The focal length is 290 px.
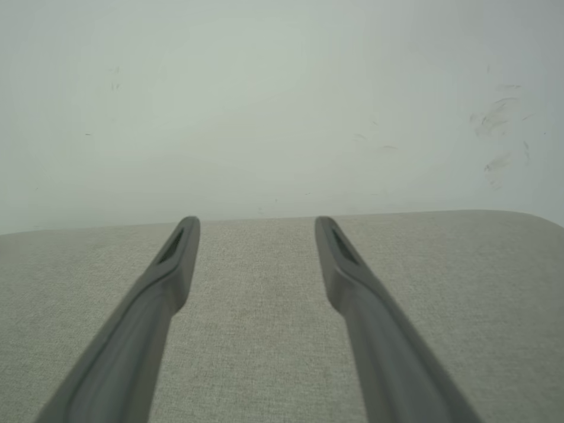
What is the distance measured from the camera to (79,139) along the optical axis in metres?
0.637

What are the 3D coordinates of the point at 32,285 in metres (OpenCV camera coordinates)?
(-0.339, 0.102, 0.354)

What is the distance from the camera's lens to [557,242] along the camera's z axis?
1.257 ft

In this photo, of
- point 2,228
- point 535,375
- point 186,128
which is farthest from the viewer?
point 2,228

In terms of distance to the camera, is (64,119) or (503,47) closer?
(503,47)

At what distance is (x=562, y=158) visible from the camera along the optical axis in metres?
0.582

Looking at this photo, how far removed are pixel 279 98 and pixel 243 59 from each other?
100 mm

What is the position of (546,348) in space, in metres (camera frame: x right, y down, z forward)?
(0.217, 0.112, 0.245)

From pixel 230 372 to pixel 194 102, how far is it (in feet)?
1.718

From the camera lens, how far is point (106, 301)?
317 mm

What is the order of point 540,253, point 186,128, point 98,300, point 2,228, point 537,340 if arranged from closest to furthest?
point 537,340 < point 98,300 < point 540,253 < point 186,128 < point 2,228

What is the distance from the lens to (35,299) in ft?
1.071

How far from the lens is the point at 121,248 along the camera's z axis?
434 millimetres

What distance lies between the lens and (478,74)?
53.3 centimetres

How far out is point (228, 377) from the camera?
0.759 ft

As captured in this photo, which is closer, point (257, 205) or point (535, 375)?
point (535, 375)

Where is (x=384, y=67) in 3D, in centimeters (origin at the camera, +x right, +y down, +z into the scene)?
(18.8, -26.5, 54.0)

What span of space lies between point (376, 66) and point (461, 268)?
15.27 inches

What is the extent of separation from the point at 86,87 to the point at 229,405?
0.685 metres

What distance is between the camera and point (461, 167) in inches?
23.86

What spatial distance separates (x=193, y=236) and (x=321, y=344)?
0.201 meters

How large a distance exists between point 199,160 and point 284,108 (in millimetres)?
220

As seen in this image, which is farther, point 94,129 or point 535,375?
point 94,129
